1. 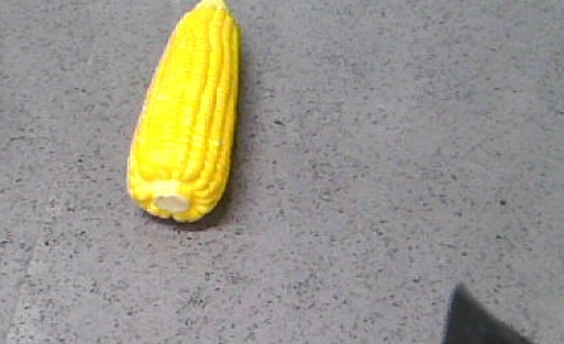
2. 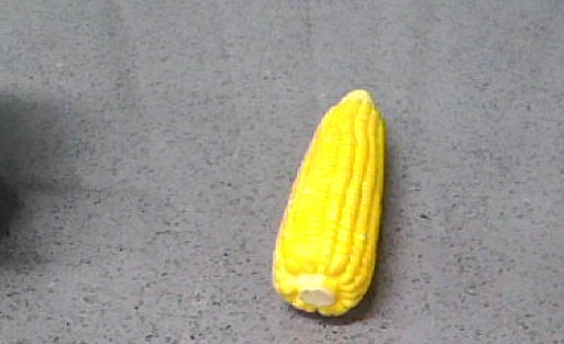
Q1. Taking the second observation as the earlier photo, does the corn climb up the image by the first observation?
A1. Yes

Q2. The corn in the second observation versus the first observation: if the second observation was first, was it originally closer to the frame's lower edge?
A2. Yes

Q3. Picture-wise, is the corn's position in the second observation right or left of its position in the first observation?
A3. Right

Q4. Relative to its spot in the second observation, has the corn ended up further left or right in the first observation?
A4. Left

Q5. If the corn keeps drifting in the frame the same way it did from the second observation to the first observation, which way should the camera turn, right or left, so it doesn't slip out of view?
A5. Left

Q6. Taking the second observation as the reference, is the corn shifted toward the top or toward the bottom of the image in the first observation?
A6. Toward the top

